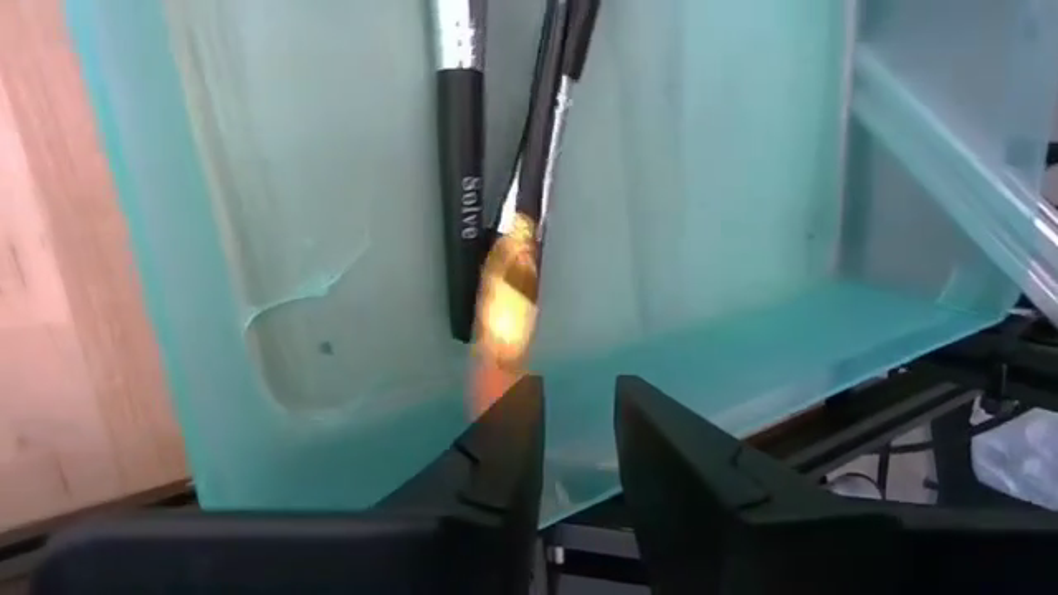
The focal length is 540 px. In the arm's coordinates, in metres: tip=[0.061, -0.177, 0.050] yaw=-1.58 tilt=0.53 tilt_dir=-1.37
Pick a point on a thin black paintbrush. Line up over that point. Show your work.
Thin black paintbrush: pixel (460, 263)
Going straight down, the gripper lands at: (484, 334)
Offset right in the image ≈ -0.005 m
Offset up in the image ≈ 0.020 m
Image right, in the arm's axes = (cos(yaw), sin(yaw)) = (cos(-1.58), sin(-1.58)) = (-0.009, -1.000)
Image up, in the arm's axes = (-sin(yaw), cos(yaw)) = (1.000, -0.009)
Move = offset right × image right + offset up × image up = -0.005 × (-0.009, -1.000) + 0.020 × (1.000, -0.009) = (0.020, 0.005) m
New position = tip + move = (0.061, -0.177) + (0.020, 0.005) = (0.081, -0.172) m
Distance to move = √(0.020² + 0.005²) = 0.021 m
Lined up before the move (within 0.02 m)? 0.021 ≥ 0.02, so no
